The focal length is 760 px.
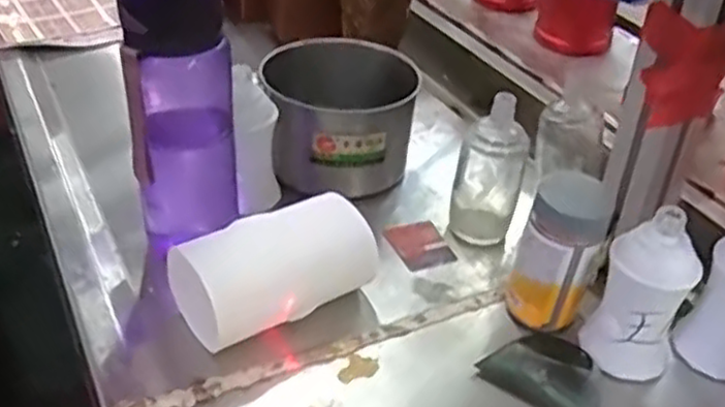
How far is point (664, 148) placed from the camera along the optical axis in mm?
517

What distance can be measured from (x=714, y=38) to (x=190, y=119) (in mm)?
355

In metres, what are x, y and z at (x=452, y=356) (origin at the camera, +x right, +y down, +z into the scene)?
(0.069, 0.117, 0.579)

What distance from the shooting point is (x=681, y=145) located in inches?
20.64

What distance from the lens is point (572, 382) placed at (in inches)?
19.52

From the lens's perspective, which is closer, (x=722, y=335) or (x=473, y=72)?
(x=722, y=335)

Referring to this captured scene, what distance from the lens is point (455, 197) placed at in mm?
641

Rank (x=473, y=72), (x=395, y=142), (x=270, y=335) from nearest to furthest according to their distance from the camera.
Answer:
(x=270, y=335)
(x=395, y=142)
(x=473, y=72)

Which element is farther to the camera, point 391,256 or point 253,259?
point 391,256

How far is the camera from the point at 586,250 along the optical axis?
1.636 feet

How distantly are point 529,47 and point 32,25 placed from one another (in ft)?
1.94

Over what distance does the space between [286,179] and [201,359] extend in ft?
0.66

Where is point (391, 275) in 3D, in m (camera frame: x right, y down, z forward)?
(0.023, 0.055, 0.584)

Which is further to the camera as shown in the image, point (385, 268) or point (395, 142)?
point (395, 142)

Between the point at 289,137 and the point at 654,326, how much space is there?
0.33 m

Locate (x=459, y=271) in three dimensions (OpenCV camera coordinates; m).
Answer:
(0.078, 0.054, 0.608)

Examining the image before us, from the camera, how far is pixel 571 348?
512 millimetres

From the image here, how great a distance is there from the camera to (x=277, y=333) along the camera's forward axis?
0.52m

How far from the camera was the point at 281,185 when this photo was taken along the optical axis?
0.65 m

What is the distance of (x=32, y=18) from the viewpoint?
2.935 ft

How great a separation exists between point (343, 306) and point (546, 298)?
14.4cm

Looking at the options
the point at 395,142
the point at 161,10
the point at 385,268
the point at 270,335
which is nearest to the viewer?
the point at 161,10

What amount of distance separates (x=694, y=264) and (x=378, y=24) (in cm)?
48.2
